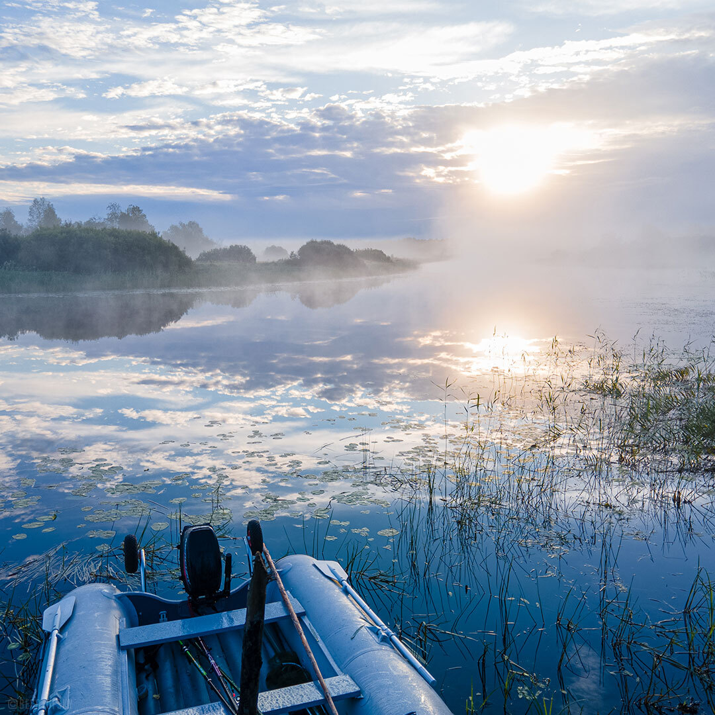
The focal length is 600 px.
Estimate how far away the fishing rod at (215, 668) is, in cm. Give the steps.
Endpoints: (199, 637), (237, 707)
True span ≈ 40.1 cm
Apparent span = √((237 - 199)² + (707 - 637)²) = 80 px
Depth = focal length · true span / apparent span = 600 · 40.1 / 80 = 300.8 cm
